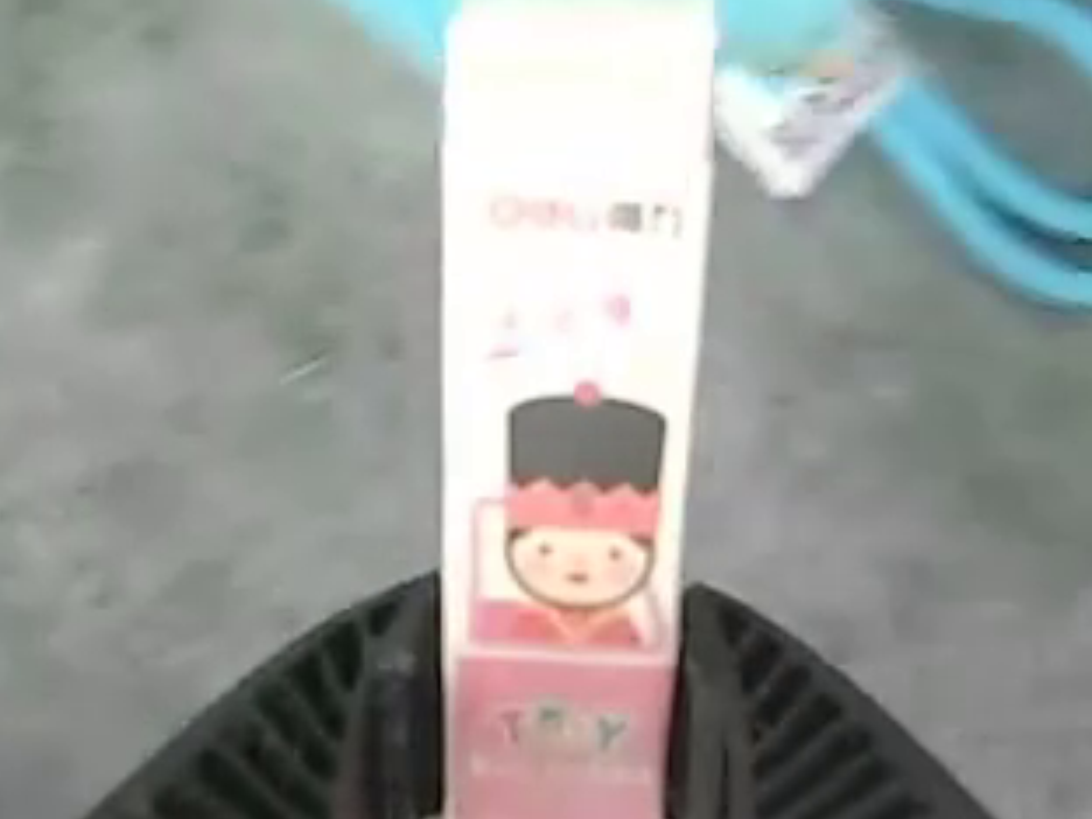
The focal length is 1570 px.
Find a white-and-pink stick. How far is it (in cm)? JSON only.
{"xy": [568, 351], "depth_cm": 11.0}
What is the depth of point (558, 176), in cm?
10.4
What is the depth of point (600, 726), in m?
0.122
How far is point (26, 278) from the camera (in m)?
0.221
